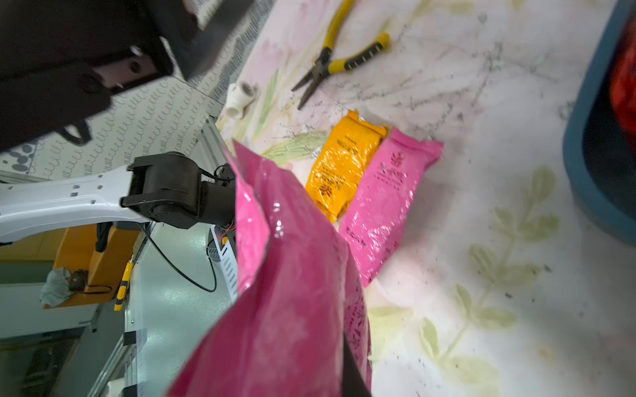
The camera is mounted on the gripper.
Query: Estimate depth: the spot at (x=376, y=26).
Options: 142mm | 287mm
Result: 287mm
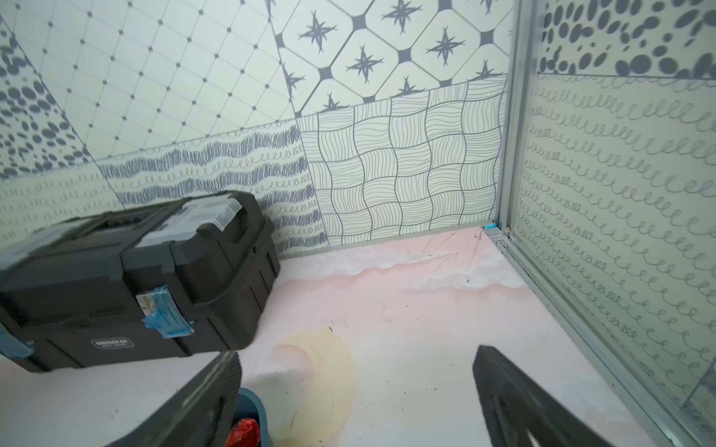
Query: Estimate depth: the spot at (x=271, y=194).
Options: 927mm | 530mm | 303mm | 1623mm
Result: 530mm
